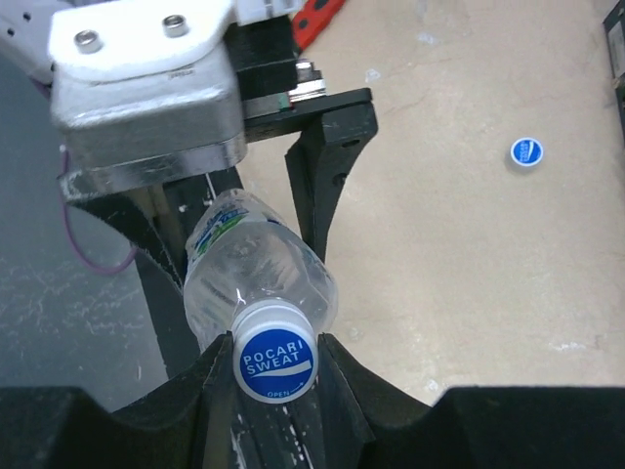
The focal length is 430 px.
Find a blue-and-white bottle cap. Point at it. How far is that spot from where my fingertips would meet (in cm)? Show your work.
Where the fingertips would meet: at (276, 344), depth ≈ 14.6 cm
Blue-and-white bottle cap: at (526, 149), depth ≈ 40.7 cm
Ahead = object depth − fingertip depth = 40.7 − 14.6 = 26.1 cm
Right of the fingertips ≈ 23.9 cm
Down from the fingertips ≈ -12.4 cm
Total distance = √(ahead² + right² + down²) = √(26.1² + 23.9² + (-12.4)²) = 37.5 cm
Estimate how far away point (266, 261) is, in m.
0.187
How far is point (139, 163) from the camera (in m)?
0.102
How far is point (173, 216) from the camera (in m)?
0.237
